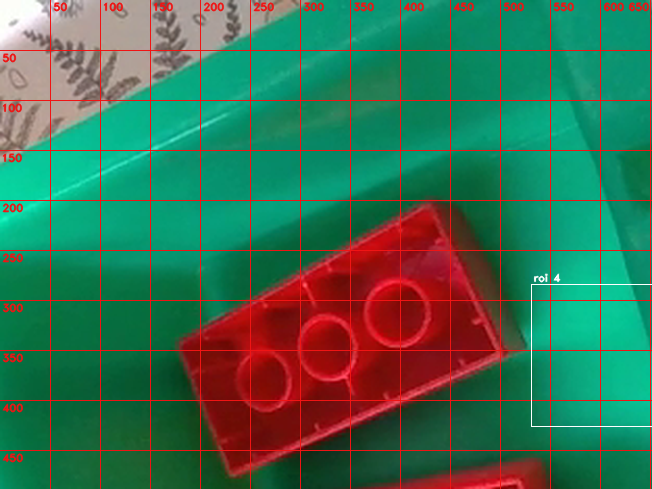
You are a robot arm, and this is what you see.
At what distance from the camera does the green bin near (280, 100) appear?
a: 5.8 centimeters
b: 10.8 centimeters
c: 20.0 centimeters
b: 10.8 centimeters

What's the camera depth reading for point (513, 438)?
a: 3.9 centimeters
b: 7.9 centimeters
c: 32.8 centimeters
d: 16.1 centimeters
d: 16.1 centimeters

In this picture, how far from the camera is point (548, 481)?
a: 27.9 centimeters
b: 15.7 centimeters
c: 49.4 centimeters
b: 15.7 centimeters

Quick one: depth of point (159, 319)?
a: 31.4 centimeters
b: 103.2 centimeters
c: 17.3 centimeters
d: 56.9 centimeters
c: 17.3 centimeters

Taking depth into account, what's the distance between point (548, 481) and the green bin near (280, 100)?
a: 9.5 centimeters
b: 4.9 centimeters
a: 9.5 centimeters

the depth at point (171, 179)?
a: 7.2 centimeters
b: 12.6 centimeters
b: 12.6 centimeters

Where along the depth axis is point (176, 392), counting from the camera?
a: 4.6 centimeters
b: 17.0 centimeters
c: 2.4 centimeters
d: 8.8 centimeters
b: 17.0 centimeters

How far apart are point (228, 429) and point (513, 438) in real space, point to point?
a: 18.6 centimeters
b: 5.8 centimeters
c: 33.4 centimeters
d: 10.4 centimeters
b: 5.8 centimeters

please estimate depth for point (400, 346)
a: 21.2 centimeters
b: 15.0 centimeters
b: 15.0 centimeters

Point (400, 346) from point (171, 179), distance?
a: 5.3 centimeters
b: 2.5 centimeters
a: 5.3 centimeters

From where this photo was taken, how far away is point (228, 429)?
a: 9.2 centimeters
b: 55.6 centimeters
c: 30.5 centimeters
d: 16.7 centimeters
d: 16.7 centimeters

